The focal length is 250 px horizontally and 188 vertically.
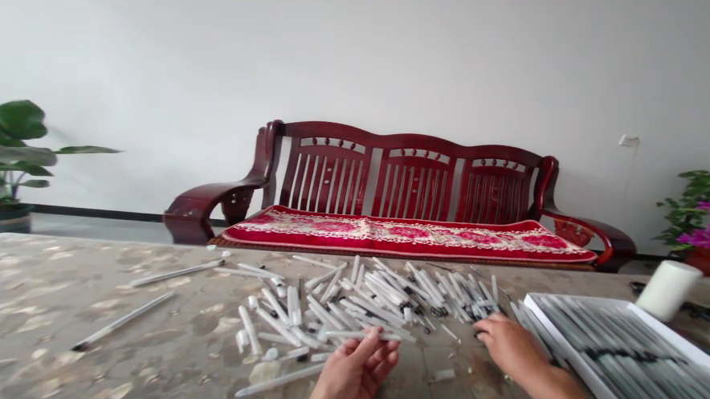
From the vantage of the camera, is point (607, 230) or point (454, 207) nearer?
point (607, 230)

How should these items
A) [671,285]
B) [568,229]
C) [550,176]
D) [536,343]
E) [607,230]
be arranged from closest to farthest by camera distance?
[536,343]
[671,285]
[607,230]
[568,229]
[550,176]

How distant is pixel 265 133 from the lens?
4.541ft

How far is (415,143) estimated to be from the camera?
139.9 cm

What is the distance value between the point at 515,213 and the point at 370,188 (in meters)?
0.923

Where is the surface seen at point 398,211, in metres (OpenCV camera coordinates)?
(0.260, 0.093, 1.464)

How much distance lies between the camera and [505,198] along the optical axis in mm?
1422

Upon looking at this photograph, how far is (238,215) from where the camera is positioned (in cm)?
126.2

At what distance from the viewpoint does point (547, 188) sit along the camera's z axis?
137.8 centimetres

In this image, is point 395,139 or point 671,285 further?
point 395,139

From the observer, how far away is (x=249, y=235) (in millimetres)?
1051

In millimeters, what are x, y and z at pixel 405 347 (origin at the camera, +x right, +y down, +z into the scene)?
(83, 312, 411)

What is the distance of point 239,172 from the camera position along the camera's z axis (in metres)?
1.548

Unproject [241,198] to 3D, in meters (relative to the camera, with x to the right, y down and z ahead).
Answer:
(-0.497, -0.012, 1.281)

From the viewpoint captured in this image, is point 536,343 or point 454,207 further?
point 454,207

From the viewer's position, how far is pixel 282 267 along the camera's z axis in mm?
640

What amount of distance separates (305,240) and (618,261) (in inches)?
53.18

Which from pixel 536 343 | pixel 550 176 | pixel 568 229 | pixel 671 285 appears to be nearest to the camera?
pixel 536 343

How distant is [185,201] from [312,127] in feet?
2.545

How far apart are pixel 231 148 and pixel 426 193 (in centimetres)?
116.8

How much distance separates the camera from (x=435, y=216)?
143.9cm

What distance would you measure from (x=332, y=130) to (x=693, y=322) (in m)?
1.610

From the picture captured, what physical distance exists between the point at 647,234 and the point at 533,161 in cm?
132.1
